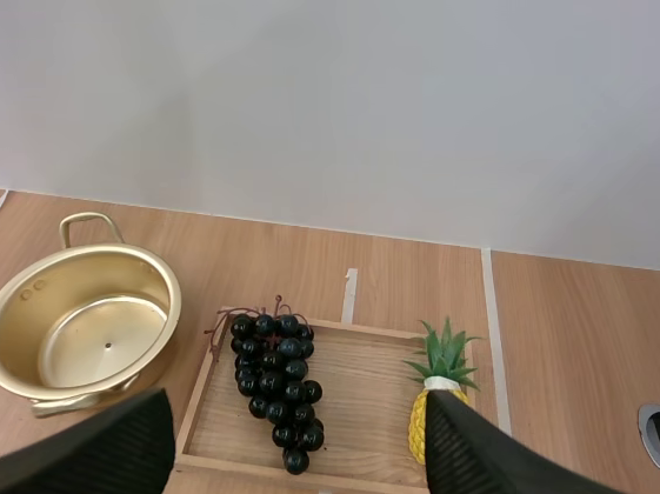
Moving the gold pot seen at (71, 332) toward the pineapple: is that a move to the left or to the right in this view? Right.
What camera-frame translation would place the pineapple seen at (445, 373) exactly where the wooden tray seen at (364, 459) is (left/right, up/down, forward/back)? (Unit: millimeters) Left 71 mm, down 77 mm and forward 2 mm.
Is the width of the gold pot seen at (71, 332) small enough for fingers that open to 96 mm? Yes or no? No.
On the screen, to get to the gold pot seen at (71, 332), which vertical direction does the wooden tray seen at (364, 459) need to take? Up.
